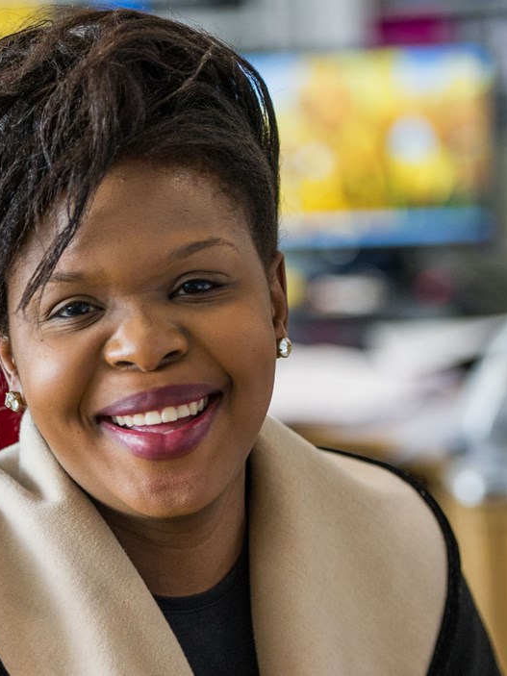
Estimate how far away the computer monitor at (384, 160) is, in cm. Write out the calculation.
Endpoints: (250, 60), (487, 60)
Physical size ~ 25.8 cm
Size in the image = 487 - 250 = 237 px
Focal length ~ 2700 px
Distance = focal length * physical size / size in the image = 2700 * 25.8 / 237 = 293.9 cm
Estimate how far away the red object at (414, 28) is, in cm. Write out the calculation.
Endpoints: (375, 30), (454, 30)
Physical size ~ 12.1 cm
Size in the image = 454 - 375 = 79 px
Distance = focal length * physical size / size in the image = 2700 * 12.1 / 79 = 413.5 cm
